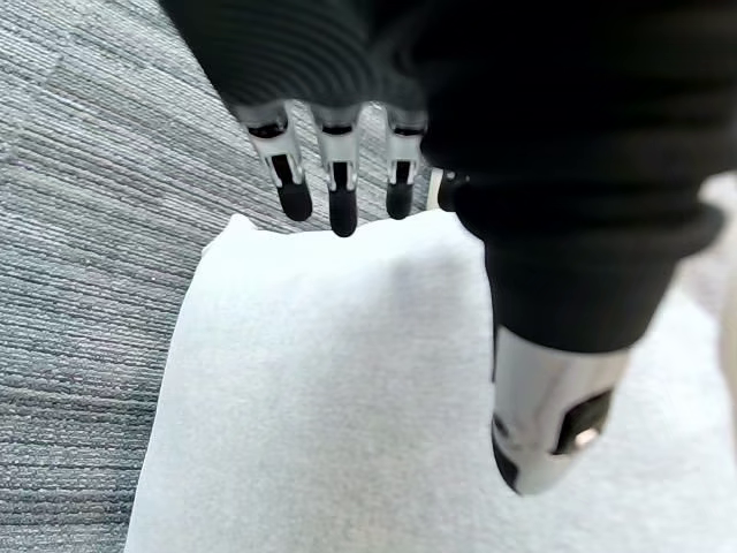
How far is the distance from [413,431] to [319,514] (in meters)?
0.053

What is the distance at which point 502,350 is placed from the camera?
0.073 metres

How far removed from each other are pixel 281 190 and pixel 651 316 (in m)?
0.139

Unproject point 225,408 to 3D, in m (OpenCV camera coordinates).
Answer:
(-0.088, 0.070, 0.199)

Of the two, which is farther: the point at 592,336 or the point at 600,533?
the point at 600,533

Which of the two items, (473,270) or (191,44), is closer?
(191,44)

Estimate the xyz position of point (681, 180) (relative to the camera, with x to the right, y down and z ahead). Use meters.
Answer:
(0.042, -0.014, 0.048)

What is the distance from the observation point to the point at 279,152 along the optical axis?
0.443 feet

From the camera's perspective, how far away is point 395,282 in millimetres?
177

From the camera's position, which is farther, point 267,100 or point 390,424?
point 390,424

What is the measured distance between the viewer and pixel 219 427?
0.641 ft

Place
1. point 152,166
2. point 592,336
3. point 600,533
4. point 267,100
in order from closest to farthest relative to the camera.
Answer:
point 592,336 < point 267,100 < point 600,533 < point 152,166

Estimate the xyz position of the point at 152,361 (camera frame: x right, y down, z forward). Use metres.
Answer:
(-0.190, 0.063, 0.292)

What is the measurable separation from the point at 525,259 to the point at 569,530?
9.7 cm

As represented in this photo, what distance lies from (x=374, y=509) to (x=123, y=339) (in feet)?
0.846

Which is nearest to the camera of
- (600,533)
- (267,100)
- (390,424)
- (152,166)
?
(267,100)

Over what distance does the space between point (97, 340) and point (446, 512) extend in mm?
289

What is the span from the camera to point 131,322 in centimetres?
28.8

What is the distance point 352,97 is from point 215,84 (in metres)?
0.032

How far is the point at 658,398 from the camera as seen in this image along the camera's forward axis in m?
0.116

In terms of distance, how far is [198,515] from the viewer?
18.1 cm

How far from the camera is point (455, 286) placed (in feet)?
0.523

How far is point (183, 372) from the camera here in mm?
235
